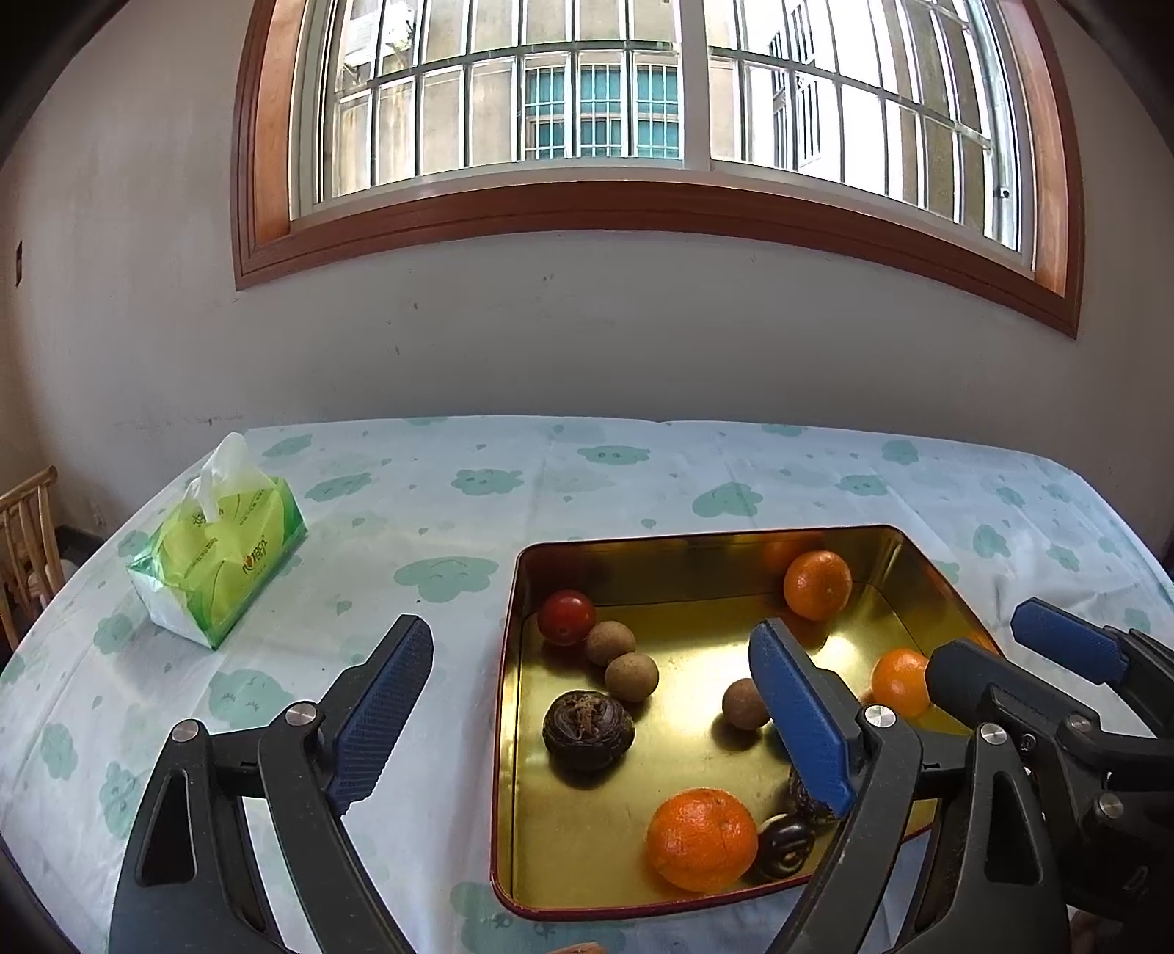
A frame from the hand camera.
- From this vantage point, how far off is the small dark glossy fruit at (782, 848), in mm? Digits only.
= 115
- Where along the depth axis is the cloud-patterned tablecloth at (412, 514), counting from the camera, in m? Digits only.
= 0.345
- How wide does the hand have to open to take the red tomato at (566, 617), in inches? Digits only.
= 1.1
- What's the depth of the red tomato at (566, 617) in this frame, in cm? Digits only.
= 22.0
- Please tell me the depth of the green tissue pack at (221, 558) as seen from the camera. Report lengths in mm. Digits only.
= 219
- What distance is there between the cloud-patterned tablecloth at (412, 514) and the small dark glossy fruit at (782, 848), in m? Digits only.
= 0.333
